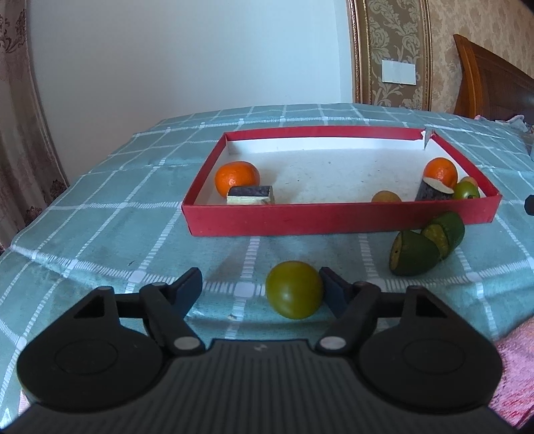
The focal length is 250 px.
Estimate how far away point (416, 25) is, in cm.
62.4
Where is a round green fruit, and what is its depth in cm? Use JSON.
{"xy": [293, 285], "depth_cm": 12.3}
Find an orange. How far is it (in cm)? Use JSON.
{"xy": [242, 174], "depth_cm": 22.8}
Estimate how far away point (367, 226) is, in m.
0.188
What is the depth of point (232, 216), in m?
0.194
